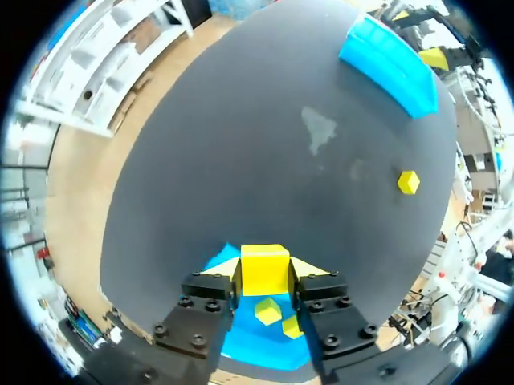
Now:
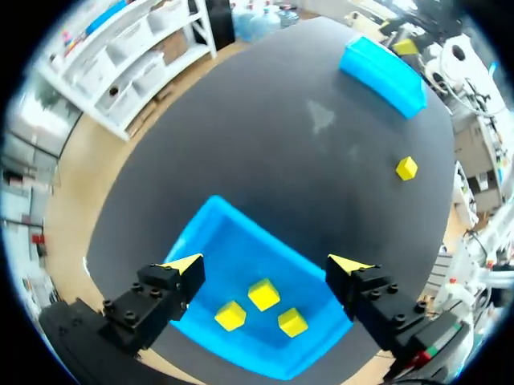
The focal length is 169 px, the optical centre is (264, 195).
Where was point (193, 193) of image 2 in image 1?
[191, 232]
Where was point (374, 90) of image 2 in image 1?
[379, 84]
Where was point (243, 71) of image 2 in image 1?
[223, 71]
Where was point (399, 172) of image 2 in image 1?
[400, 186]
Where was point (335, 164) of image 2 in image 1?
[334, 187]
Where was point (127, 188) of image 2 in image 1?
[123, 228]
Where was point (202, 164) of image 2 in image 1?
[193, 200]
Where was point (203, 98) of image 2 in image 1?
[179, 114]
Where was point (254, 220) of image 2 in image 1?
hidden
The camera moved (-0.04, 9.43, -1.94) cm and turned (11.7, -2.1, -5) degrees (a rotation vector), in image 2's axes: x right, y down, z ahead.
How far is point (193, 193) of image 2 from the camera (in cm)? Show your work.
In image 1: (191, 232)
Lens distortion: too large to triangulate
Depth by eye ≈ 23.7 cm
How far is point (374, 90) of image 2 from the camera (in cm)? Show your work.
In image 1: (379, 84)
Lens distortion: too large to triangulate
Depth by eye ≈ 27.9 cm
